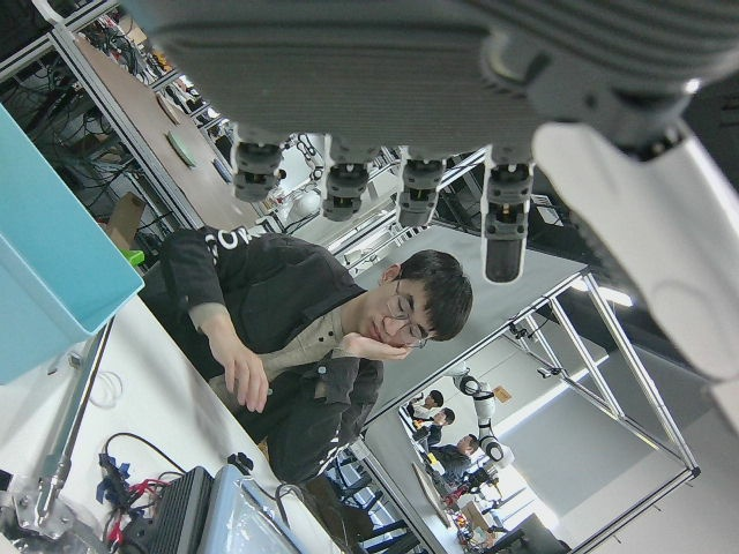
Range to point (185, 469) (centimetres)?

Depth: 73.0 centimetres.

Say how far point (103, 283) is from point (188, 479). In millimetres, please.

Just about 273 millimetres.

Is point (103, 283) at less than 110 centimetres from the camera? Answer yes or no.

yes

